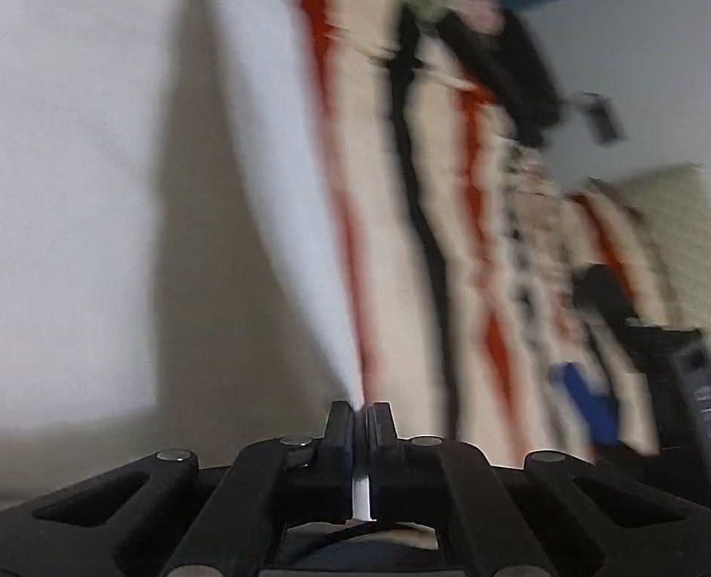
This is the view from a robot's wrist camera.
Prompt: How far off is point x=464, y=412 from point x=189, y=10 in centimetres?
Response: 42.8 centimetres

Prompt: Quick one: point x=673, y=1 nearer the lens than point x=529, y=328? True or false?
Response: false

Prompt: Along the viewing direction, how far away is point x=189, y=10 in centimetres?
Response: 31.3 centimetres

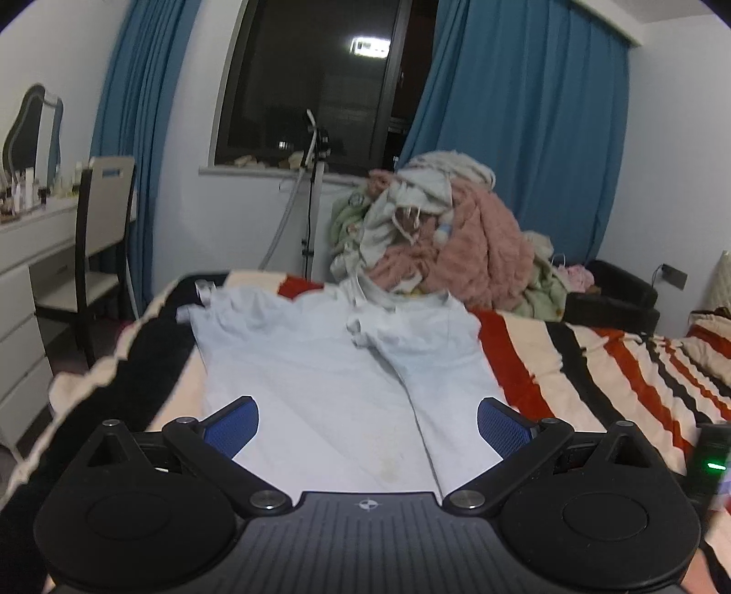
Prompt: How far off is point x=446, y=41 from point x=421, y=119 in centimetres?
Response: 49.2 centimetres

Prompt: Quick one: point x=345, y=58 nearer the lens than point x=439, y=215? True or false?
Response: false

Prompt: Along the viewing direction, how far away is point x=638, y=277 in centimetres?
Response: 149.7 centimetres

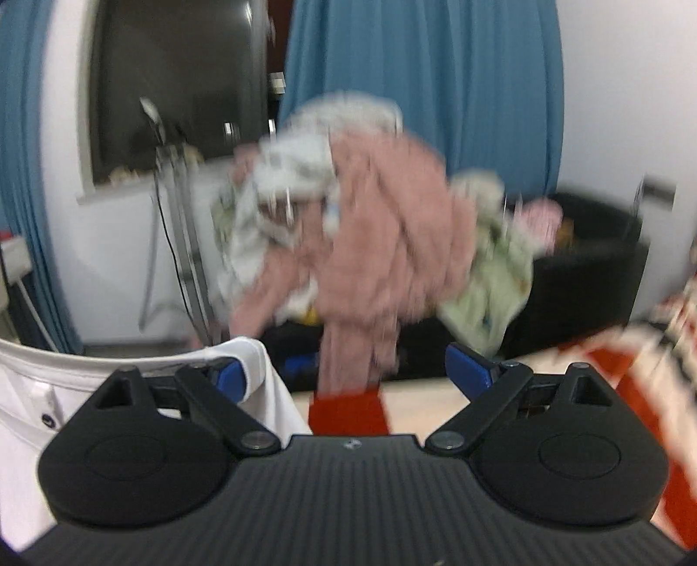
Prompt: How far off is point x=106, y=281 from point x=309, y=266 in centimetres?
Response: 115.1 centimetres

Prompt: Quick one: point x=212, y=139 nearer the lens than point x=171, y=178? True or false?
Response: false

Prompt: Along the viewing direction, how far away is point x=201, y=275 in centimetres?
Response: 117.5 centimetres

